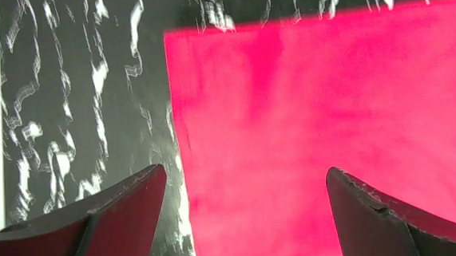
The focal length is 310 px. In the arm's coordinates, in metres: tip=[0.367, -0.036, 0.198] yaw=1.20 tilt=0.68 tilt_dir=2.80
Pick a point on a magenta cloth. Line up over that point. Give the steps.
Magenta cloth: at (389, 97)
Where the gripper would land: (251, 120)
Error right in the picture ≈ 0.143 m
Error up in the picture ≈ 0.027 m
Picture right, in the arm's axes = (cos(yaw), sin(yaw)) = (cos(1.20), sin(1.20)) = (0.362, 0.932)
Picture up, in the arm's axes = (-sin(yaw), cos(yaw)) = (-0.932, 0.362)
Move = error right · picture right + error up · picture up = 0.143 · (0.362, 0.932) + 0.027 · (-0.932, 0.362) = (0.027, 0.143) m
Goal = tip + move = (0.367, -0.036) + (0.027, 0.143) = (0.394, 0.107) m
Length of the move = √(0.027² + 0.143²) = 0.146 m
Already lined up (within 0.02 m)? 0.146 ≥ 0.02, so no
